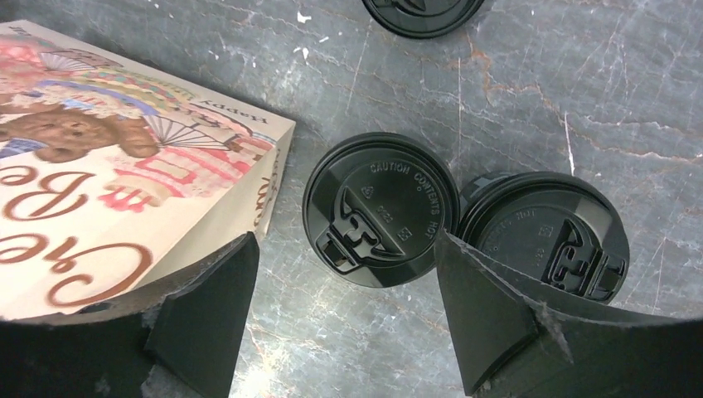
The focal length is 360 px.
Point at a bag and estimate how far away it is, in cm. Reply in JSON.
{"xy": [143, 159], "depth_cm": 16.9}
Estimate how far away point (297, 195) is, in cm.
30.5
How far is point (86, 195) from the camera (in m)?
0.144
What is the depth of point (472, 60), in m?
0.265
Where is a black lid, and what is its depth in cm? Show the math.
Location: (381, 195)
Endpoints: (340, 275), (418, 142)
Span in the image = sqrt((418 - 340)**2 + (275 - 142)**2) = 154 px
Actual span ~ 8.6 cm
Distance from the camera = focal length * actual span / span in the image = 360 * 8.6 / 154 = 20.1 cm
